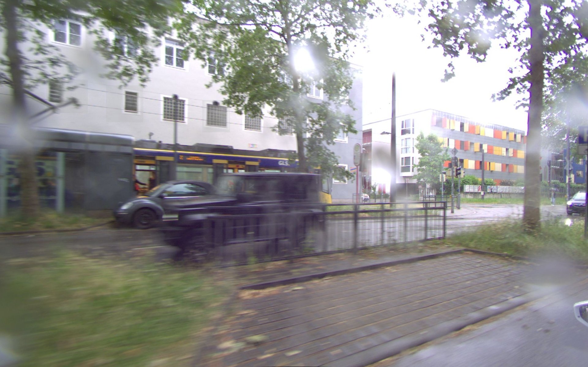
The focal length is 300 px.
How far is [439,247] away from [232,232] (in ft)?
14.1

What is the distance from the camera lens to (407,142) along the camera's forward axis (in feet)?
150

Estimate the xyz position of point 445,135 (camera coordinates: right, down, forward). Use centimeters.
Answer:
(2200, -706, 4439)

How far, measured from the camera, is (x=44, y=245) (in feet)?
27.9

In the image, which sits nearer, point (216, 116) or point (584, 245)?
point (584, 245)

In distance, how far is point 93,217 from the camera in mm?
10078

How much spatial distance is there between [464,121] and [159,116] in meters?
45.1

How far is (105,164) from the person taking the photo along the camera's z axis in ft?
34.4

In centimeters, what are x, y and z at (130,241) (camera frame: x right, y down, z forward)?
(-501, 163, 914)

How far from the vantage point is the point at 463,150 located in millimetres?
47974

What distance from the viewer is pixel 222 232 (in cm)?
545

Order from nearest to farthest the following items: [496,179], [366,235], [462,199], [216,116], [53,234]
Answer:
[366,235] < [53,234] < [216,116] < [462,199] < [496,179]

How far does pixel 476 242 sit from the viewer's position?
6.78m

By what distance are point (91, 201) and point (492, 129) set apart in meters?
59.9

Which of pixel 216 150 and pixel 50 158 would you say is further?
pixel 216 150

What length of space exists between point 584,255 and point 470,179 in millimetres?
41723

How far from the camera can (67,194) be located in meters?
11.6

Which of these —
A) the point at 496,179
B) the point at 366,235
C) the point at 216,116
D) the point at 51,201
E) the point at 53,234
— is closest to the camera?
the point at 366,235

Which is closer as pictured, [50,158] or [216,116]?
[50,158]

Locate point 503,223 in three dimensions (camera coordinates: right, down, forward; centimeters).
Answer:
(497, 88, 725)

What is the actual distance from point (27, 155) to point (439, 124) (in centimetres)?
4744

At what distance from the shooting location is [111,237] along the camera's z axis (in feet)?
34.3

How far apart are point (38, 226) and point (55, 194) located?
12.8 ft
